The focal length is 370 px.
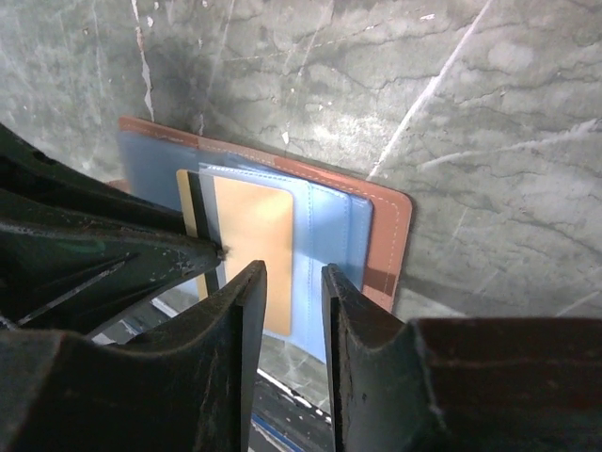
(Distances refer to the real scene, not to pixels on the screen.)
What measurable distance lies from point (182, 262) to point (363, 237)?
0.081m

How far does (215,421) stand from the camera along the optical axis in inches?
2.77

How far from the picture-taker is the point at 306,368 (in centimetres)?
21.3

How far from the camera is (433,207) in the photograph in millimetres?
124

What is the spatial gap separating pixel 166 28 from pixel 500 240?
155 millimetres

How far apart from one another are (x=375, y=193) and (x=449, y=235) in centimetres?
2.9

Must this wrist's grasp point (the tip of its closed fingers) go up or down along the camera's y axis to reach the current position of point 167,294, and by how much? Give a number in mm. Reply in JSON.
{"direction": "down", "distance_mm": 36}

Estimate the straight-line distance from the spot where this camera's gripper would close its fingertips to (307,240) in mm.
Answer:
12

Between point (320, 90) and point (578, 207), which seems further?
point (320, 90)

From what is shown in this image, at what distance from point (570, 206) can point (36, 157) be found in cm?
19.0

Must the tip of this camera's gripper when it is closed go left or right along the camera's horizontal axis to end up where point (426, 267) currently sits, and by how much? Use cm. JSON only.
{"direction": "right", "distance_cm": 4.7}

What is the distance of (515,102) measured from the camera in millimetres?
98

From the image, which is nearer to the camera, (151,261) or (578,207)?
(578,207)

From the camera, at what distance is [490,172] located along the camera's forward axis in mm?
109

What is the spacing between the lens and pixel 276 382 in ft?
0.788

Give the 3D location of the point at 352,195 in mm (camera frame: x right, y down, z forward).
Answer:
(16, -10, 138)

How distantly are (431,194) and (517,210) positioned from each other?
2.6cm

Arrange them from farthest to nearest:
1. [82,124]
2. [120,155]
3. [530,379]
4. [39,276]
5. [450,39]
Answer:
[82,124]
[120,155]
[39,276]
[450,39]
[530,379]

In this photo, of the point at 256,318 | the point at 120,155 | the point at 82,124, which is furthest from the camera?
the point at 82,124

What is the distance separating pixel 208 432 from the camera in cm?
7.0

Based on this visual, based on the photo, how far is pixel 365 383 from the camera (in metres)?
0.050

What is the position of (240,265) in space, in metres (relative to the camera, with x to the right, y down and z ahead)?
(-0.033, 0.021, 0.183)

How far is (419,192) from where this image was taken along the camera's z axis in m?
0.125

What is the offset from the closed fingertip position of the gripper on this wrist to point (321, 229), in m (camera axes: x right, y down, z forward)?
(0.008, -0.014, 0.001)

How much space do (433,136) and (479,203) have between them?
26 millimetres

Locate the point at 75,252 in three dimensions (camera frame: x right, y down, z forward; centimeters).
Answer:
(-9.1, 1.2, 14.4)

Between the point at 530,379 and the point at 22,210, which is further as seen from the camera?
the point at 22,210
